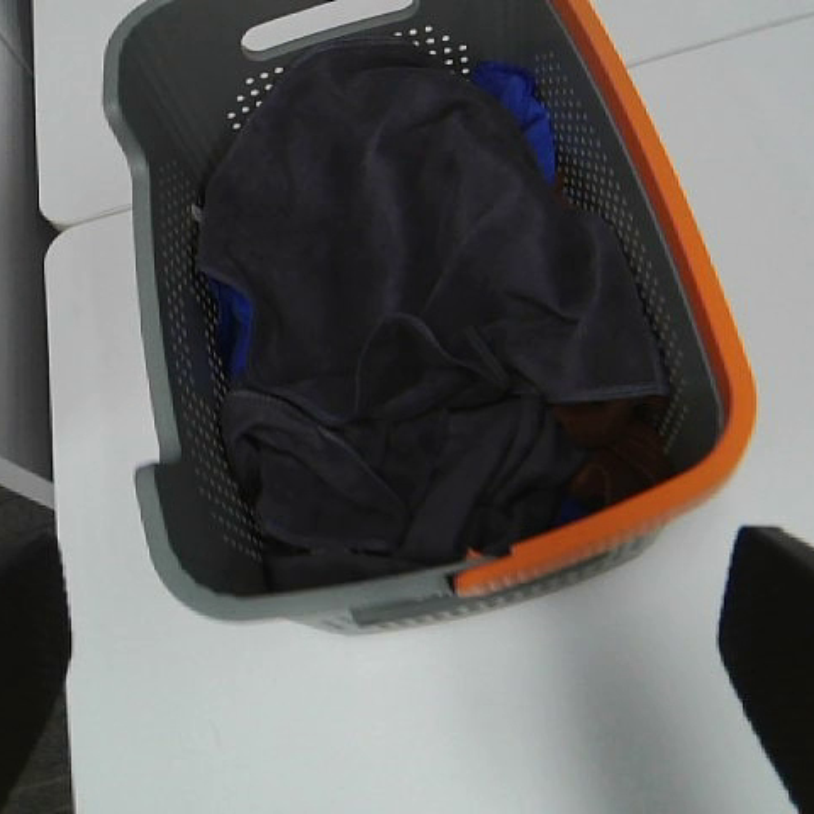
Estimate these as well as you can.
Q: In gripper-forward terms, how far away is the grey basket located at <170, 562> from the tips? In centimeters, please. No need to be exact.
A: 19 cm
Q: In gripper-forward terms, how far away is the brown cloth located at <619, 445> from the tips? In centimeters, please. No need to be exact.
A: 31 cm
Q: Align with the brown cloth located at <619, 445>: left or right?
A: right
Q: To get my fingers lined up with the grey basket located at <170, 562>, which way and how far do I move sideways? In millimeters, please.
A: 89 mm left
